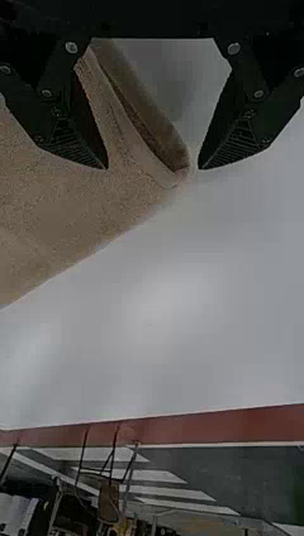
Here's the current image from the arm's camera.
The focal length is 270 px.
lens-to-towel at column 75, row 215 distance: 26.6 cm
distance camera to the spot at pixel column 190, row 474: 381.8 cm
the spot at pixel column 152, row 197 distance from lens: 23.6 cm
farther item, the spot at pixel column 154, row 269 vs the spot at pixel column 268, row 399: the spot at pixel column 268, row 399
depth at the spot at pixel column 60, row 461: 477.3 cm
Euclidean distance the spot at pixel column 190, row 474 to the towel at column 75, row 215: 466.3 cm
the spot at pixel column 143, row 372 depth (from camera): 46.8 cm
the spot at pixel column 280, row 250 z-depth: 26.0 cm
